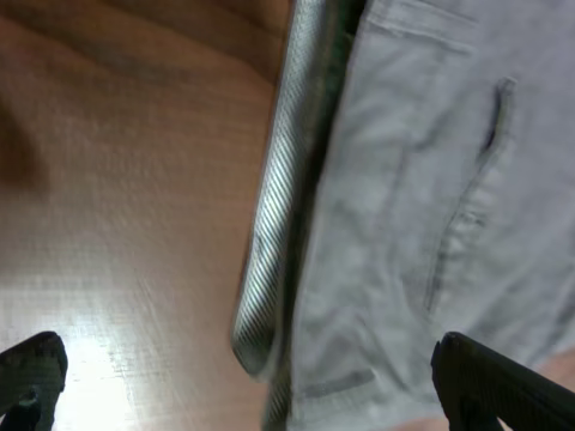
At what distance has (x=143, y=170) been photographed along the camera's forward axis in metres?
0.14

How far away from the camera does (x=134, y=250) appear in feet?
0.48

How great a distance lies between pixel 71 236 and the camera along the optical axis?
0.431ft

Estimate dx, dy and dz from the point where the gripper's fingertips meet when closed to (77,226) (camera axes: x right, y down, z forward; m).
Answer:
(-0.065, -0.030, 0.037)

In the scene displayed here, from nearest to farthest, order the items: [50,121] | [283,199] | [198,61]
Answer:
1. [50,121]
2. [198,61]
3. [283,199]

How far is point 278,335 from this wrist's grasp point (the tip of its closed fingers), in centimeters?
9.9

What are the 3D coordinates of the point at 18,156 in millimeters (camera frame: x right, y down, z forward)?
(-86, -19, 117)

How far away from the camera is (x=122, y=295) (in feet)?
0.48

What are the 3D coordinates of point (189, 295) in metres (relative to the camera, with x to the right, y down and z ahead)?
(-0.042, 0.034, 0.162)

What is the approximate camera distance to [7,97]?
4.40 inches

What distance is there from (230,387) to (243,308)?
4.2 cm

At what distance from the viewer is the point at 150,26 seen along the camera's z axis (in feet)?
0.42

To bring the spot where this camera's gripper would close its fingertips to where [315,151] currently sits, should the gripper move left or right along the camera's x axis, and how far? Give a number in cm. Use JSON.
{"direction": "right", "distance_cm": 2.2}

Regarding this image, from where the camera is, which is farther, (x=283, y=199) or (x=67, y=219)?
(x=283, y=199)

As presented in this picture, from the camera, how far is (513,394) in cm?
7.3

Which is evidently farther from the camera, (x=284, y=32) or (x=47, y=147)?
(x=284, y=32)

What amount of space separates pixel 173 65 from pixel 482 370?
12.9 centimetres

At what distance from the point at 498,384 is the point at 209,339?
0.410 ft

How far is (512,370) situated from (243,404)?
0.15 metres

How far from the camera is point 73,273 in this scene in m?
0.14

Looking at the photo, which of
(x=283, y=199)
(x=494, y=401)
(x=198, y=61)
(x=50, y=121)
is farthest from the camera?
(x=283, y=199)

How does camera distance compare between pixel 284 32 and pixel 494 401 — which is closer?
pixel 494 401

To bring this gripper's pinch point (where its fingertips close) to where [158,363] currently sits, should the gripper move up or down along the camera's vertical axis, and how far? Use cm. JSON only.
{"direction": "down", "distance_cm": 3.0}

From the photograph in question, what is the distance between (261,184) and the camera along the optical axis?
0.553 feet

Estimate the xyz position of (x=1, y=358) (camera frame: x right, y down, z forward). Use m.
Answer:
(-0.056, 0.028, 0.071)

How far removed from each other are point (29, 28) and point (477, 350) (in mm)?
149

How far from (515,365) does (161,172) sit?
0.12 meters
